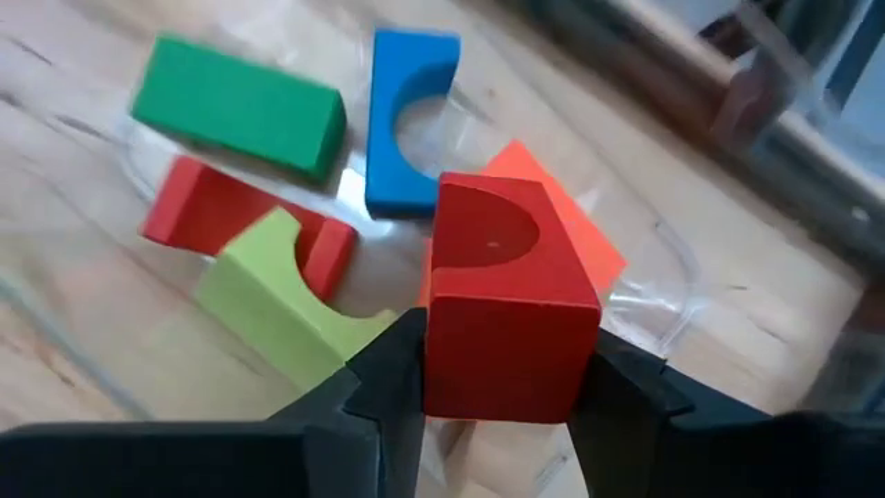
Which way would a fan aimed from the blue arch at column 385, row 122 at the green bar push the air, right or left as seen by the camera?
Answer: left
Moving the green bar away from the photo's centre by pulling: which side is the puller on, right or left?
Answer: left
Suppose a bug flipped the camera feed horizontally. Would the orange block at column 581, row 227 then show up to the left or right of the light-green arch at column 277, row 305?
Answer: left
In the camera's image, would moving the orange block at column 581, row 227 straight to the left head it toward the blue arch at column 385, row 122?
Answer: yes
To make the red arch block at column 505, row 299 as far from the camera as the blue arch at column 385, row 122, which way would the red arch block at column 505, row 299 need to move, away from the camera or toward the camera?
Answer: away from the camera
